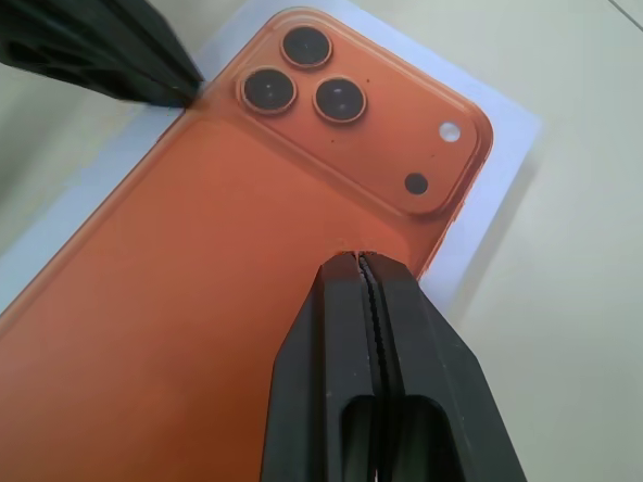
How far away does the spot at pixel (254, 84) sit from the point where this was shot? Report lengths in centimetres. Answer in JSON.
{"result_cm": 12.2}
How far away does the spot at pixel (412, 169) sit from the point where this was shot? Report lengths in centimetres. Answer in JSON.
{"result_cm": 11.9}
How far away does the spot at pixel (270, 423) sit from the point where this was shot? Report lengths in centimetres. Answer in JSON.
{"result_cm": 5.7}
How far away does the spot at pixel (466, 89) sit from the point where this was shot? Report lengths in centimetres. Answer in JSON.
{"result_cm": 13.9}
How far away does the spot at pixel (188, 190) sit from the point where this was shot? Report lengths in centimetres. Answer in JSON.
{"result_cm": 10.9}
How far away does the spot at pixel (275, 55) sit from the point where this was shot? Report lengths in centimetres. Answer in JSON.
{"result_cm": 12.5}
